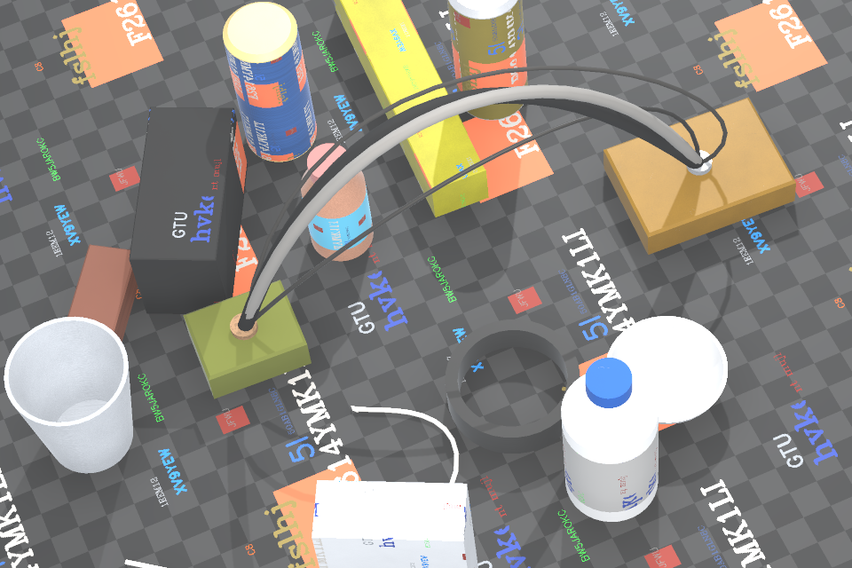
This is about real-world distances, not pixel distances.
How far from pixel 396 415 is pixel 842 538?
318mm

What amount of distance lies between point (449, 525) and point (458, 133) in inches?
16.10

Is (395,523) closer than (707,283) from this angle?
Yes

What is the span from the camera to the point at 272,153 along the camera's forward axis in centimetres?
194.2

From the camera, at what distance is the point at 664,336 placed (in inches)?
72.41

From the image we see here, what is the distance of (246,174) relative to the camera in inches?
76.77

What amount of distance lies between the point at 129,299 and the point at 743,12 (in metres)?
0.513

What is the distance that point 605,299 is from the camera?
6.151 feet

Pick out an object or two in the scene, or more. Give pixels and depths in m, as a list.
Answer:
- bottle [339, 211]: 1.852 m

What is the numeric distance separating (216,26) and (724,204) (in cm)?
42.6

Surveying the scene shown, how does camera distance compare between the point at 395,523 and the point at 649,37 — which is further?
the point at 649,37

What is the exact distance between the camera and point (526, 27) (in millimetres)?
2003

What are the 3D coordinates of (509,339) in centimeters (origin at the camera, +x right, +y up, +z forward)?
(5.9, -3.9, 185.1)

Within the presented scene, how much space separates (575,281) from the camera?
6.182 ft

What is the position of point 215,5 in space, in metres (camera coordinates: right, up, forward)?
(-0.163, 0.215, 2.035)

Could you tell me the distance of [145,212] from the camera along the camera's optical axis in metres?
1.850

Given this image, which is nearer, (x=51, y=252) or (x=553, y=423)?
(x=553, y=423)

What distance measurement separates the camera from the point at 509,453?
181.7 cm
